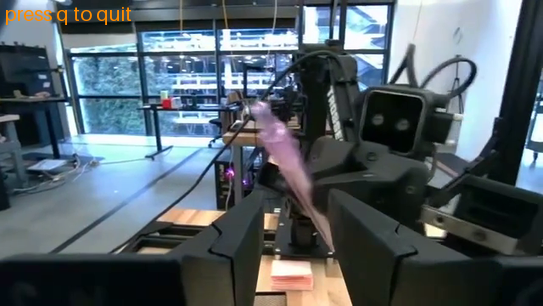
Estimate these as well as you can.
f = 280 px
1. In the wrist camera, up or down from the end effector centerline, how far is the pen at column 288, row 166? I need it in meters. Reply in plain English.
Around 0.014 meters up, I think.
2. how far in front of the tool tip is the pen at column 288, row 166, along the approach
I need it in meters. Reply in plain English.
The pen at column 288, row 166: 0.006 meters.
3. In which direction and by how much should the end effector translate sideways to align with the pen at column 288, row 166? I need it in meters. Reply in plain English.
It comes to 0.004 meters to the left.
